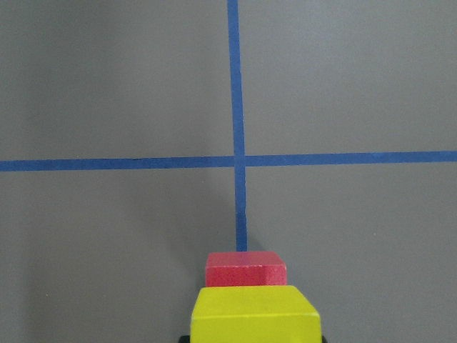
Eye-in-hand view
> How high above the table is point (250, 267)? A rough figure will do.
91 mm
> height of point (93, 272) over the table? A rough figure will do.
0 mm
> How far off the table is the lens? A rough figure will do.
302 mm
